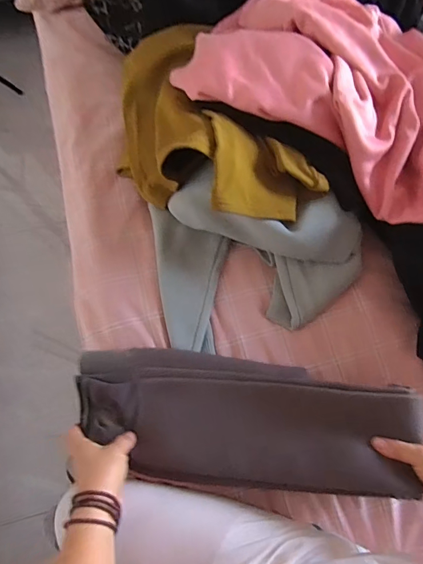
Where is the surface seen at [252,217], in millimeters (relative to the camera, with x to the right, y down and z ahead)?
(63, -83, 532)

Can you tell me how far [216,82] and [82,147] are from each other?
27.9 centimetres

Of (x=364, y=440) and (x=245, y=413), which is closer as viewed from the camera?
(x=364, y=440)

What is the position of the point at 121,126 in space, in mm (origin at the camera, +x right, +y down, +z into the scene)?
(-142, -258, 728)

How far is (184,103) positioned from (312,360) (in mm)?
415

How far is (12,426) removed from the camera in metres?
1.123

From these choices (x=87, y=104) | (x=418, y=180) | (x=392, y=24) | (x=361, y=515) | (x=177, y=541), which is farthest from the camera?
(x=87, y=104)

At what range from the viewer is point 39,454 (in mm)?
1118

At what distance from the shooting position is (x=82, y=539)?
1.237 ft

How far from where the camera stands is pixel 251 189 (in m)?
0.531

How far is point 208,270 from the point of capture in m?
0.622

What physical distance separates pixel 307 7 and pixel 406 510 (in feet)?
2.280

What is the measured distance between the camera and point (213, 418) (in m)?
0.498

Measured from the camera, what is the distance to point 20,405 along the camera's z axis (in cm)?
114.9

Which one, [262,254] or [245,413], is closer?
[245,413]

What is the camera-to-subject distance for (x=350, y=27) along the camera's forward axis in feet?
1.849

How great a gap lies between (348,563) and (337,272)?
0.384 m

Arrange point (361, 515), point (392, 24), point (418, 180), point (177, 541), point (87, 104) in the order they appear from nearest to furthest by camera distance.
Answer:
point (177, 541) → point (361, 515) → point (418, 180) → point (392, 24) → point (87, 104)

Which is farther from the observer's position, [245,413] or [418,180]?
[418,180]

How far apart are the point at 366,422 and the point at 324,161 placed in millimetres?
386

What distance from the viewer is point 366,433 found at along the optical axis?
1.437 ft

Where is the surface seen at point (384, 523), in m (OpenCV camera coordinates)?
(0.240, 0.334, 0.458)

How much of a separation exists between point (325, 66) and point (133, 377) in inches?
19.47
